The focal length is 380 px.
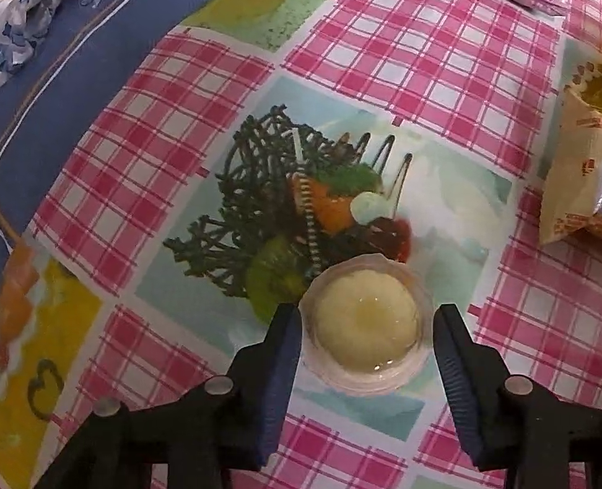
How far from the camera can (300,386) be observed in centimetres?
12.9

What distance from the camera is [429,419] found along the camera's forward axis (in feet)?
0.397

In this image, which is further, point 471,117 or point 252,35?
point 252,35

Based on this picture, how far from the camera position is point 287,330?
4.01 inches

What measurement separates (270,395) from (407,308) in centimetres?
4.9

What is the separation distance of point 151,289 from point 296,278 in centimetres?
5.7

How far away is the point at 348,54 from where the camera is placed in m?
0.165

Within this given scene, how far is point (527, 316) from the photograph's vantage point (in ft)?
0.417

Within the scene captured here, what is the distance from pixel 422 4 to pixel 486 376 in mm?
193

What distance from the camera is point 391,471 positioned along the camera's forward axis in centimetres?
11.7

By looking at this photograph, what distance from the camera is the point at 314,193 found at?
0.147 meters

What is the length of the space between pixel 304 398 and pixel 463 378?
2.54 inches

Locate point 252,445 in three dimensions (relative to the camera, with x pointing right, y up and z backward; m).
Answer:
(-0.011, -0.039, -0.067)

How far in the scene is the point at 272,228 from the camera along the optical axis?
144 millimetres

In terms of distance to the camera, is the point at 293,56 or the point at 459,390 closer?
the point at 459,390

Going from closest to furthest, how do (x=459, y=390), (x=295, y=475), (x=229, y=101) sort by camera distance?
(x=459, y=390)
(x=295, y=475)
(x=229, y=101)

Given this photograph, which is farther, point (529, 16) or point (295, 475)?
point (529, 16)

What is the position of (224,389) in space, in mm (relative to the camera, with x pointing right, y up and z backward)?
(-18, -32, -80)

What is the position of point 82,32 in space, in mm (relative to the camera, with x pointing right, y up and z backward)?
(-150, 131, -189)

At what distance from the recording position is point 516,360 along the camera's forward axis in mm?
123

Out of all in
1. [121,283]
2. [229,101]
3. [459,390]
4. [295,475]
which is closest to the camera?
[459,390]

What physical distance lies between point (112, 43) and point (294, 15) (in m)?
0.109
